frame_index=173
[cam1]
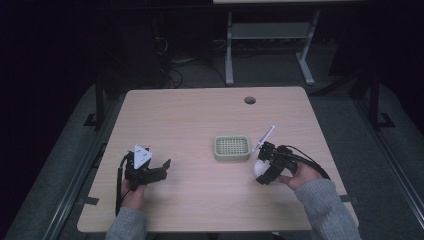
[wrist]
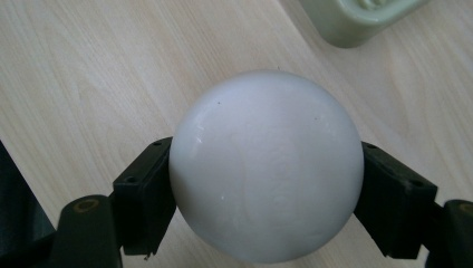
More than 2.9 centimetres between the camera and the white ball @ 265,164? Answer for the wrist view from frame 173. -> Yes
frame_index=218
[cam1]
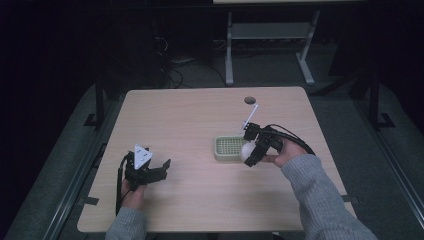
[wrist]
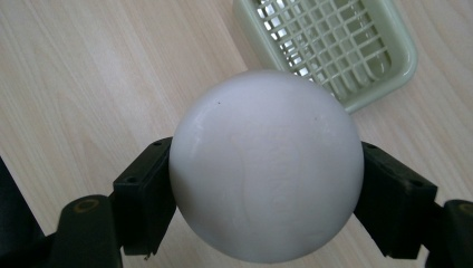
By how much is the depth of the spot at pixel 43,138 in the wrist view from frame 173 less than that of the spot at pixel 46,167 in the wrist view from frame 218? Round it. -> 3 centimetres
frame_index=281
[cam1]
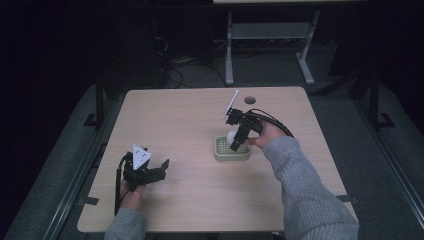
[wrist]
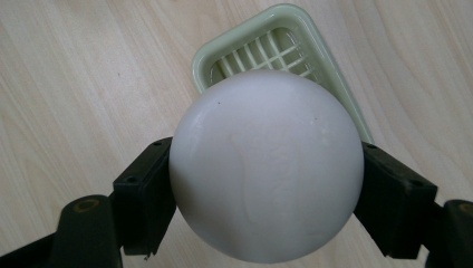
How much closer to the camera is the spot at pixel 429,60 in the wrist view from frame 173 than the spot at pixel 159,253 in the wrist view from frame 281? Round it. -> 4 centimetres
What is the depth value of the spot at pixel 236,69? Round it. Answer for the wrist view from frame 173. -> 16 centimetres
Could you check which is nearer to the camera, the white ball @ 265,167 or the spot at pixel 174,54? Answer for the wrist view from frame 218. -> The white ball @ 265,167
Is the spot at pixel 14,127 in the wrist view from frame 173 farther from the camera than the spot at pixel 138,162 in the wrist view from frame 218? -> Yes
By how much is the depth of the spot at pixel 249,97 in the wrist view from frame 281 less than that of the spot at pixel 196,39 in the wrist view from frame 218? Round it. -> 12 centimetres
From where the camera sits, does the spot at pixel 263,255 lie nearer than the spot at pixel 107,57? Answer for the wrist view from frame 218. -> Yes
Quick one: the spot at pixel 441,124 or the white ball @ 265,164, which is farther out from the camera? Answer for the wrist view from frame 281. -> The spot at pixel 441,124
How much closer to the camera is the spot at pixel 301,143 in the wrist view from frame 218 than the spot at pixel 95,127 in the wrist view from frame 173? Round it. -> 9 centimetres
